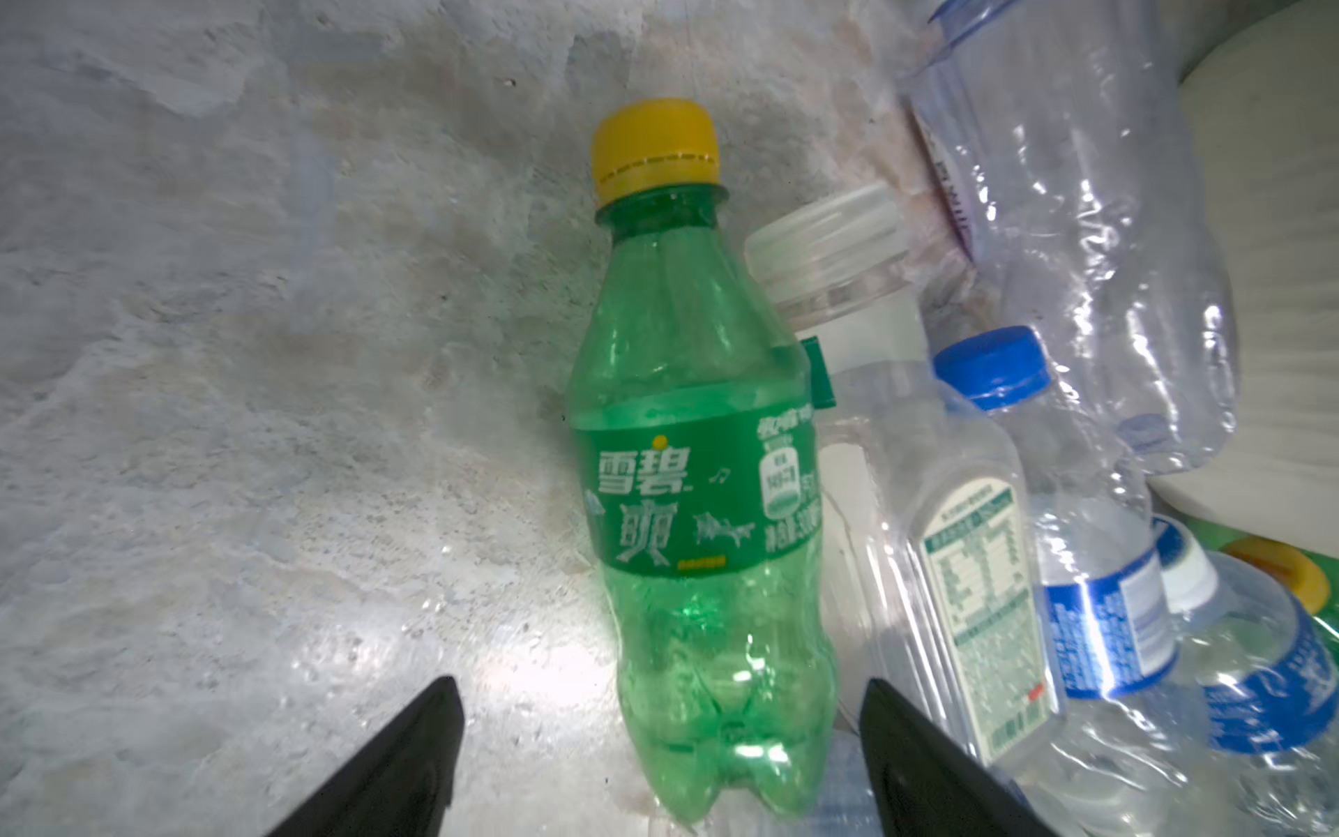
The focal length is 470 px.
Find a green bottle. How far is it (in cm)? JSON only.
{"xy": [690, 411], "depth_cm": 9.4}
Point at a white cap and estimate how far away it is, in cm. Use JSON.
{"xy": [1188, 570], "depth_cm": 16.9}
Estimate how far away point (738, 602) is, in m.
0.10
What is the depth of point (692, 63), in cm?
14.3
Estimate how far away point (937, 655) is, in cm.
12.2
